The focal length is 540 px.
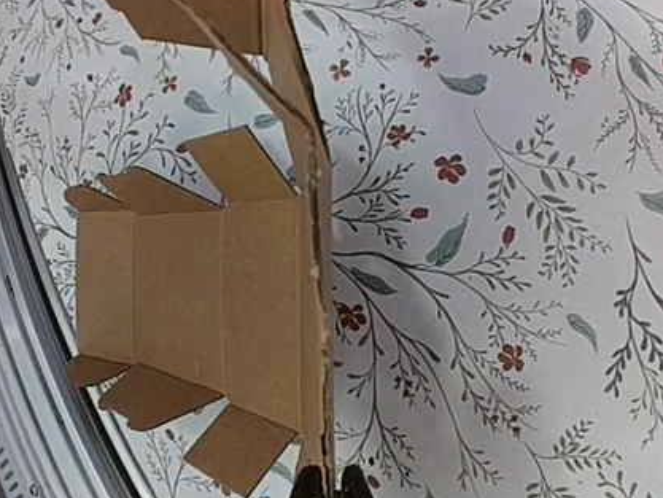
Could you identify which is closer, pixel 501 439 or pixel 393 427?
pixel 501 439

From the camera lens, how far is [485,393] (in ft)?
0.864

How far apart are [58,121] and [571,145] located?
1.289 feet

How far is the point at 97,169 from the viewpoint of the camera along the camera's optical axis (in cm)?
38.3

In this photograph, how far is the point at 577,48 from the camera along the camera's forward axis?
0.869ft

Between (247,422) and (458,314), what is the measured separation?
123mm

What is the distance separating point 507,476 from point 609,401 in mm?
64

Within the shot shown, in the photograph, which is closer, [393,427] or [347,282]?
[393,427]

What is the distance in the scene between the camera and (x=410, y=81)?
30.0cm

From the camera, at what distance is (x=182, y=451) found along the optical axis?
1.065 ft

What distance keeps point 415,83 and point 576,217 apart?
118mm

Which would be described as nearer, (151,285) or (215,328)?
(215,328)

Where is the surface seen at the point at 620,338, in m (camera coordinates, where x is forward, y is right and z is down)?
(0.242, 0.143, 0.046)

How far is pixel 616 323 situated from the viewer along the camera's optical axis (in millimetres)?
243

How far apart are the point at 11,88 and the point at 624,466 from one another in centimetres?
57.4

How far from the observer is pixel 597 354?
24.5 cm

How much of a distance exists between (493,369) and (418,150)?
4.90 inches

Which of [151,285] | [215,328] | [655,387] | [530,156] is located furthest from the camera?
[151,285]

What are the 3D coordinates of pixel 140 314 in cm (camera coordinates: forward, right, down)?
(31.5, -11.6, 4.1)

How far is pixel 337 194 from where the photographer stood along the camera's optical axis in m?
0.307

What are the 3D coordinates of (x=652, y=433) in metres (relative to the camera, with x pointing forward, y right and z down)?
(0.229, 0.160, 0.095)

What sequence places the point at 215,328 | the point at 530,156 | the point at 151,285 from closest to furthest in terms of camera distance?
the point at 530,156
the point at 215,328
the point at 151,285

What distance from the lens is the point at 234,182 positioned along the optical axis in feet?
0.912
